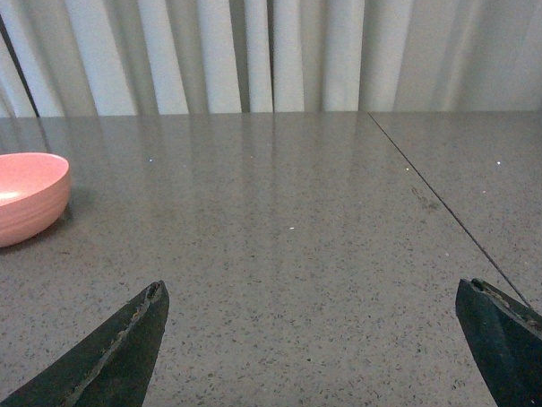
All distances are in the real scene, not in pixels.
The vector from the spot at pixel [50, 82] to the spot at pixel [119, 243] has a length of 556 millimetres.
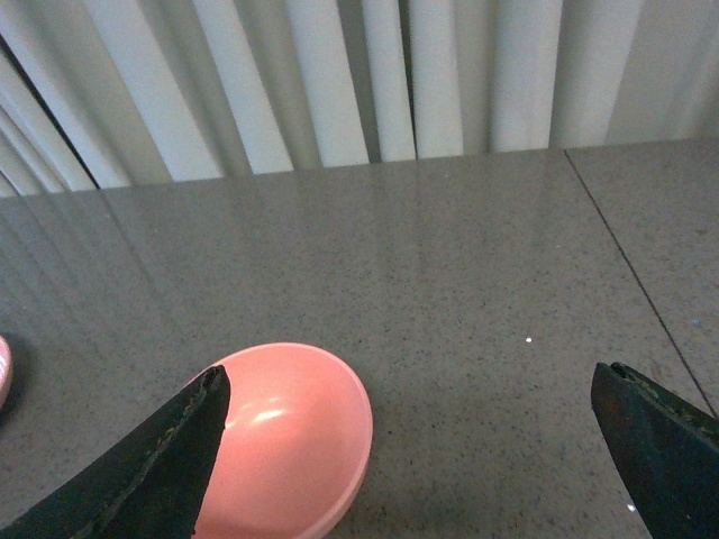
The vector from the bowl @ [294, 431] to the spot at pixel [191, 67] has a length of 488 millimetres.
